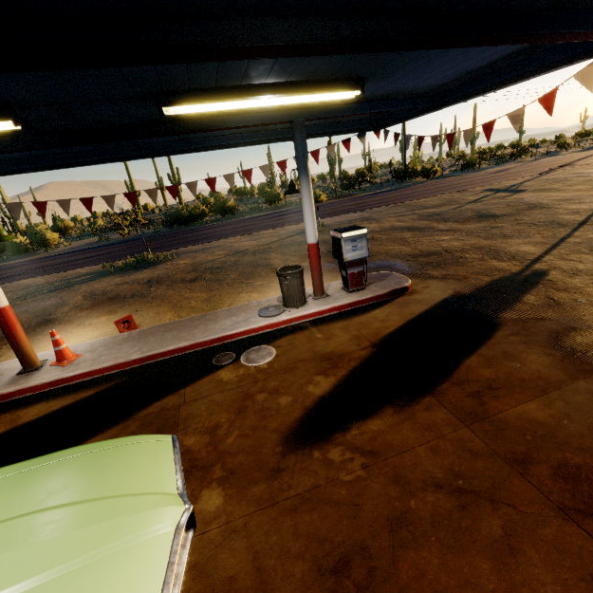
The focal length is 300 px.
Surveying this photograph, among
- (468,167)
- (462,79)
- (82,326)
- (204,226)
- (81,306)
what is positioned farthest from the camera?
(468,167)

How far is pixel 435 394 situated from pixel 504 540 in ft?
6.02

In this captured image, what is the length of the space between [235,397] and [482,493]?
3.33 m

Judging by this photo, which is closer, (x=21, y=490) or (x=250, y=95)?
(x=21, y=490)

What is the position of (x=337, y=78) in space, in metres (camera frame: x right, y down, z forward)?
(0.60, -3.21, 4.43)

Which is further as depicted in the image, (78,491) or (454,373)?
(454,373)

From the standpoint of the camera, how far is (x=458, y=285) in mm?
7540

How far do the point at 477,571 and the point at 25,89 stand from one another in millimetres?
6180

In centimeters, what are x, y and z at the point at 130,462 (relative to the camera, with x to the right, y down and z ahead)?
(-147, 147, 271)

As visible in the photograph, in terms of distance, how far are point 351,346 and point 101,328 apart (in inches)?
263

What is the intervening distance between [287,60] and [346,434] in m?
4.51

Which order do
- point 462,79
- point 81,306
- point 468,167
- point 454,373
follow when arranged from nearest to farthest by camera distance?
point 454,373
point 462,79
point 81,306
point 468,167

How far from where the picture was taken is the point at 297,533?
2.83m

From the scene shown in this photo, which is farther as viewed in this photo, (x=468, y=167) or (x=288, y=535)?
(x=468, y=167)

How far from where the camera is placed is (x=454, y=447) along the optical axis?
11.5 feet

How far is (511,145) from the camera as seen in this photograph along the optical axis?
189ft

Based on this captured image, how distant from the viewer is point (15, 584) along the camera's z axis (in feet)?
6.15

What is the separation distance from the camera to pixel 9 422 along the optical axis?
16.5 feet

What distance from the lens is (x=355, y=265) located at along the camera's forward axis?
7.31 meters

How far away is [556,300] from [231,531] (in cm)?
710

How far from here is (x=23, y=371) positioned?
6124 millimetres

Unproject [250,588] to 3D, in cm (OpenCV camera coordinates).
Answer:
(-38, 239, 250)

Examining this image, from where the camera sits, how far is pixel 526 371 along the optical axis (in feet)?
14.3
